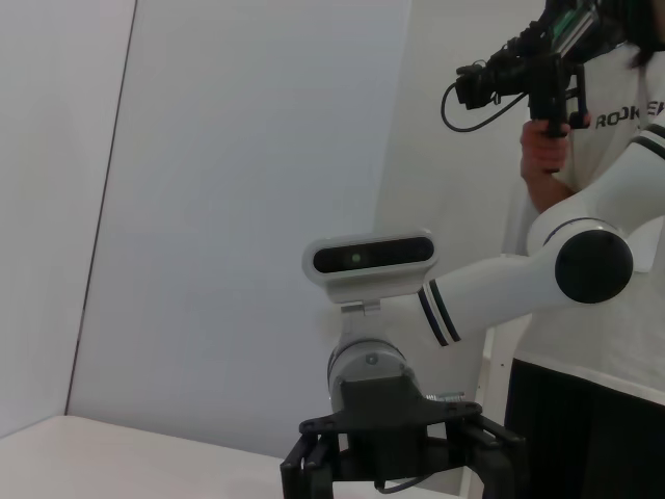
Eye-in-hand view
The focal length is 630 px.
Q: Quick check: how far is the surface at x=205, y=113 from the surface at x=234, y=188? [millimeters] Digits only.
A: 113
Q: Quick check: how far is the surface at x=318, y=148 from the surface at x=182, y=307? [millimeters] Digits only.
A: 295
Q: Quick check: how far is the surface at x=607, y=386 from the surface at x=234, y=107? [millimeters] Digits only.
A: 801
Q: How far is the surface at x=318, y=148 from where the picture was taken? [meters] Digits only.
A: 0.895
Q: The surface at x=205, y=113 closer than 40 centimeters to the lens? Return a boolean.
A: false
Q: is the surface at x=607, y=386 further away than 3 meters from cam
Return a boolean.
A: false
